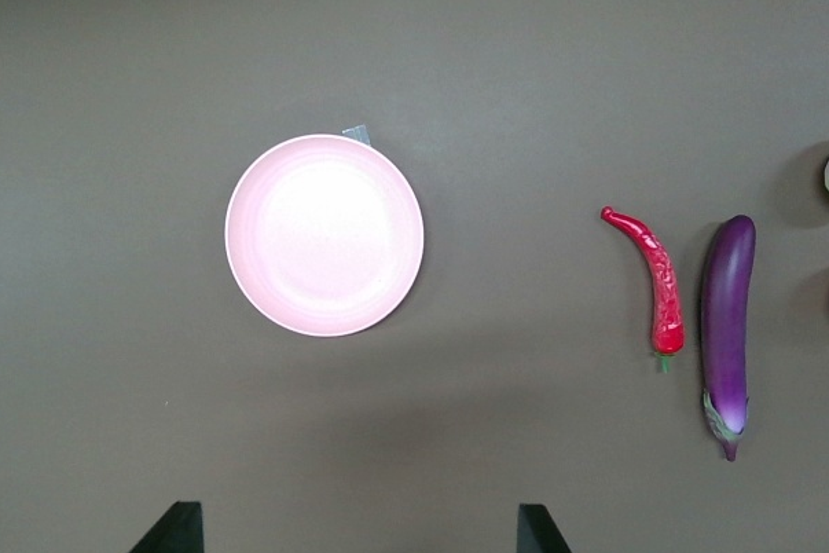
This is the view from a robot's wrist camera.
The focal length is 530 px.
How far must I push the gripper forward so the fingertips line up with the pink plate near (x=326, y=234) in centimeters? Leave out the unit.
39.1
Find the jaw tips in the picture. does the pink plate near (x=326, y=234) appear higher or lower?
higher
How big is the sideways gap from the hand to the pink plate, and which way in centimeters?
left: 6.1
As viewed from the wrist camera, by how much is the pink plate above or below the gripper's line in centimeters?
up: 11.0
